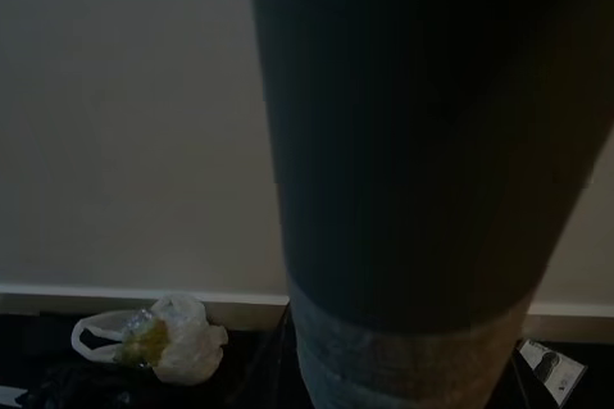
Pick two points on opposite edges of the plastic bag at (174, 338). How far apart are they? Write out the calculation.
Actual size ≈ 20.7 cm
Opposite edges: (96, 315), (222, 352)
Apparent size = √((222 - 96)² + (352 - 315)²) = 131 px
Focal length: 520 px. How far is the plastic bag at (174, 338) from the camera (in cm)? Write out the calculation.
Distance = focal length × actual size / apparent size = 520 × 20.7 / 131 = 82.2 cm
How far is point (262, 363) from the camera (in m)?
0.074
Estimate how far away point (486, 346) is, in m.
0.060
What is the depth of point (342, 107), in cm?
4.6
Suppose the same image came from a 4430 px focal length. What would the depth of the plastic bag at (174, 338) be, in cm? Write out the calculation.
Distance = focal length × actual size / apparent size = 4430 × 20.7 / 131 = 700.0 cm
